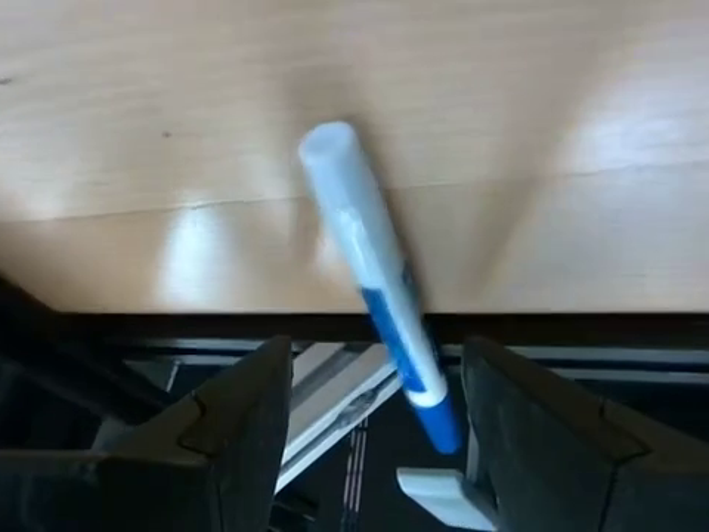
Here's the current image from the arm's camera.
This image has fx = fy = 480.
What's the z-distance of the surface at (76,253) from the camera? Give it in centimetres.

12 cm

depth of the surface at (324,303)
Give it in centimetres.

12 cm

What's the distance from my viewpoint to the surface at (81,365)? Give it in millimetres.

148 mm

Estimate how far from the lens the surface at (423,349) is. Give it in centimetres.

11 cm

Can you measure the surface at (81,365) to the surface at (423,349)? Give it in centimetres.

11 cm

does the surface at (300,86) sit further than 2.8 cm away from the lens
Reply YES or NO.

YES

